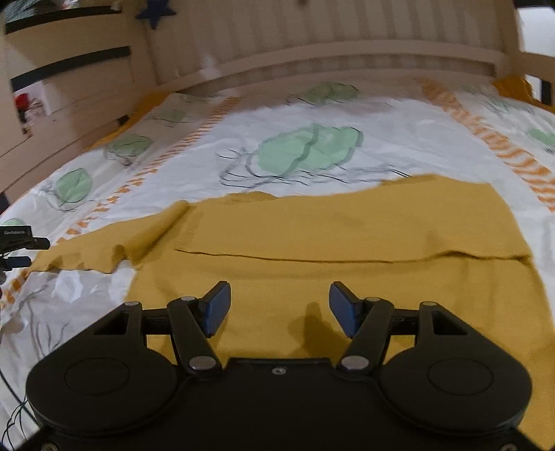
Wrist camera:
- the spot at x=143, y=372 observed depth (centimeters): 5
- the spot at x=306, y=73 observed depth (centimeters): 103
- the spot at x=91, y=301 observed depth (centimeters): 23
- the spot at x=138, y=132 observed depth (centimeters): 80
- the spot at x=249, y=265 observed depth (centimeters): 24
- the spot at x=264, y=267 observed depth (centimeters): 23
